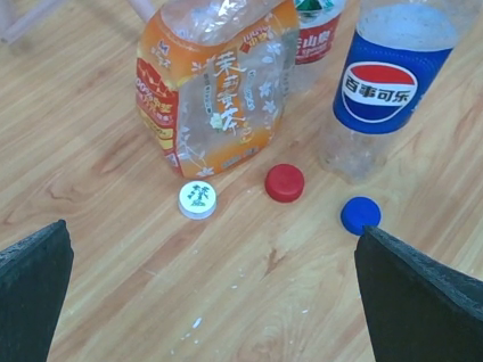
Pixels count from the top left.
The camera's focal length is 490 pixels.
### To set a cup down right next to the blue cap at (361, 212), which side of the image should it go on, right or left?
right

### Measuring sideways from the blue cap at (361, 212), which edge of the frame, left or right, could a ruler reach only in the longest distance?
left

